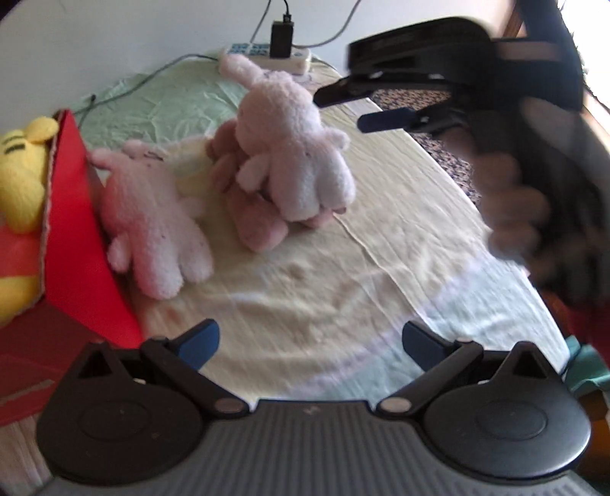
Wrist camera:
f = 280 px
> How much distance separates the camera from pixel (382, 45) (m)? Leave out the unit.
0.112
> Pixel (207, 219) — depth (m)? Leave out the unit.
0.260
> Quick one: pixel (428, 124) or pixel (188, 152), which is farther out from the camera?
pixel (188, 152)
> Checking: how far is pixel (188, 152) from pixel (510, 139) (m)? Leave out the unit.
0.326
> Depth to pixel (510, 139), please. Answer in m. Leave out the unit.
0.107
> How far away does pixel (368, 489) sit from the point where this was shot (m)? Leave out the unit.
0.036
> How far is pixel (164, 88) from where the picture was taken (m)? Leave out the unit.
0.385
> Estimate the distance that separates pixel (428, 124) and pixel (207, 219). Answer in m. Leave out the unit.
0.214
